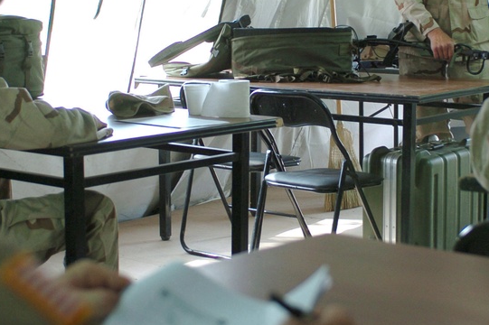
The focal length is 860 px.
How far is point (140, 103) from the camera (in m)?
3.256
